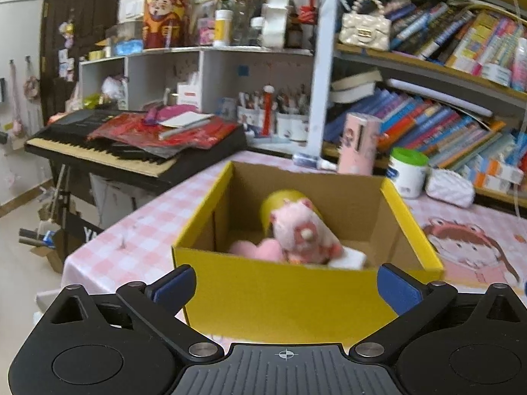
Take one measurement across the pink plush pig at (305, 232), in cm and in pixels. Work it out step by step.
Physical span ≈ 5.8 cm
Endpoints: (283, 249), (322, 221)
Span in pixels = √((322 - 283)² + (249 - 221)²) = 48 px
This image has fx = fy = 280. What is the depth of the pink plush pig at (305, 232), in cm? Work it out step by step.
Distance from the camera = focal length × physical span / span in pixels = 280 × 5.8 / 48 = 33.8 cm
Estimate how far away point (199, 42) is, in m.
0.853
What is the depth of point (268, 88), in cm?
74.3
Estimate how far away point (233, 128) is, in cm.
80.0
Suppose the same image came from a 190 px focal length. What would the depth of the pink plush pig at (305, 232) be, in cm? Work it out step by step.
Distance from the camera = focal length × physical span / span in pixels = 190 × 5.8 / 48 = 23.0 cm
